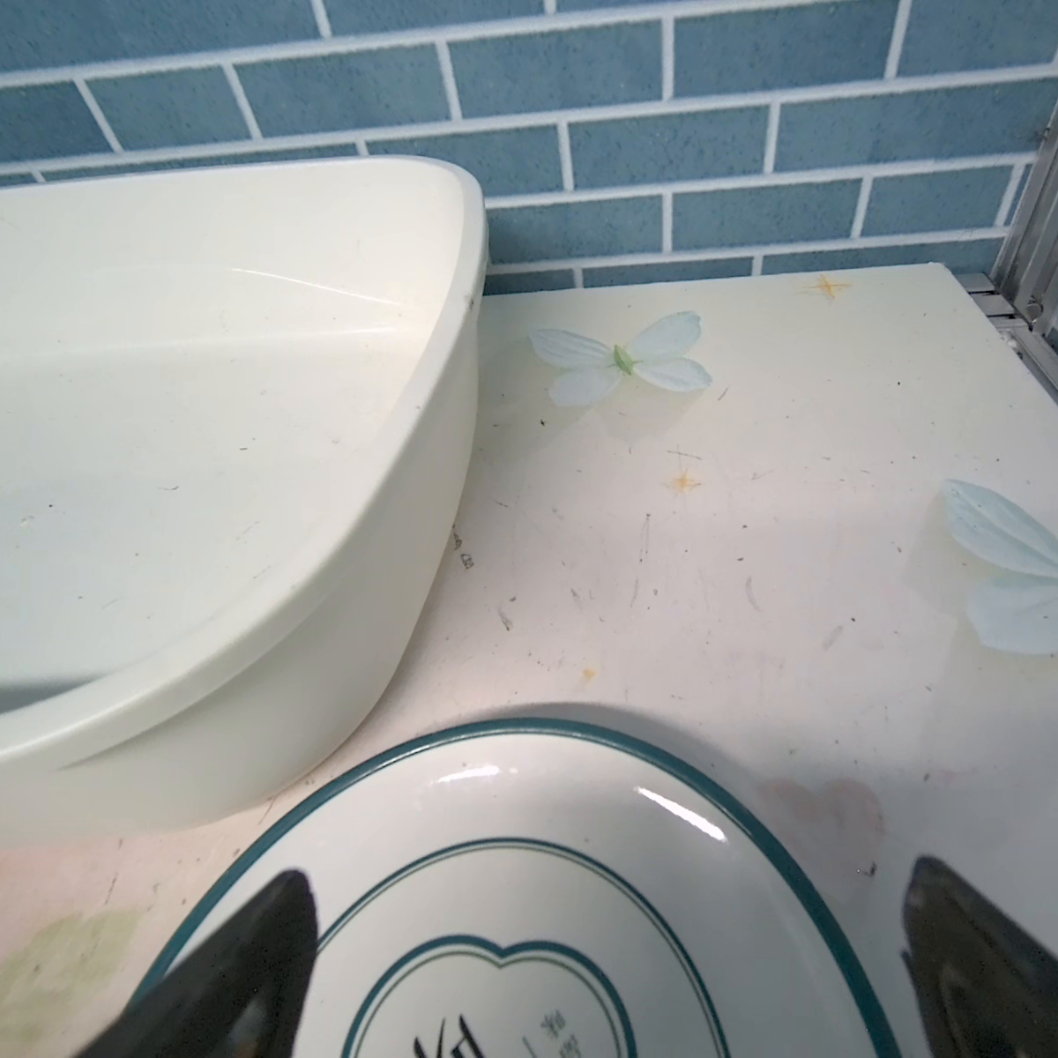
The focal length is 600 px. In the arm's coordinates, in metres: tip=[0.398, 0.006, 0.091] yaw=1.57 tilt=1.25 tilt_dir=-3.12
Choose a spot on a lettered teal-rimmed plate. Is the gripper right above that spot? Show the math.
Lettered teal-rimmed plate: at (563, 905)
Going straight down, the gripper lands at: (617, 998)
Gap right in the picture ≈ -0.015 m
Gap up in the picture ≈ 0.021 m
Picture right, in the arm's axes = (cos(yaw), sin(yaw)) = (cos(1.57), sin(1.57)) = (0.001, 1.000)
Picture up, in the arm's axes = (-sin(yaw), cos(yaw)) = (-1.000, 0.001)
Move = gap right × picture right + gap up × picture up = -0.015 × (0.001, 1.000) + 0.021 × (-1.000, 0.001) = (-0.021, -0.015) m
New position = tip + move = (0.398, 0.006) + (-0.021, -0.015) = (0.377, -0.009) m
Length of the move = √((-0.021)² + (-0.015)²) = 0.026 m
Lined up (within 0.02 m)? 0.026 ≥ 0.02, so no
